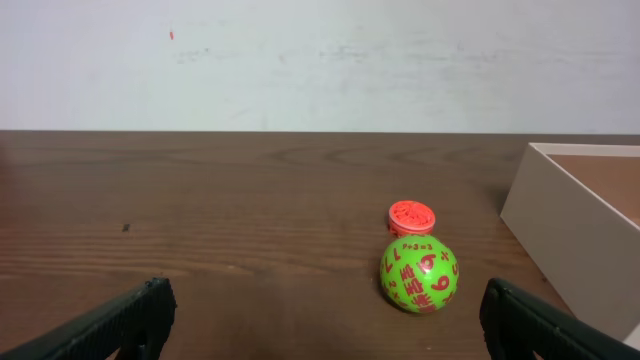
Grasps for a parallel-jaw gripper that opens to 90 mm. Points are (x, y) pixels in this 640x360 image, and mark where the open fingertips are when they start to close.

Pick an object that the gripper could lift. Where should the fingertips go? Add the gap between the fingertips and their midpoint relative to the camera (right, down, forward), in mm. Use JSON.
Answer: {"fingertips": [[368, 262], [470, 285]], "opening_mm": 86, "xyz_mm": [82, 80, 280]}

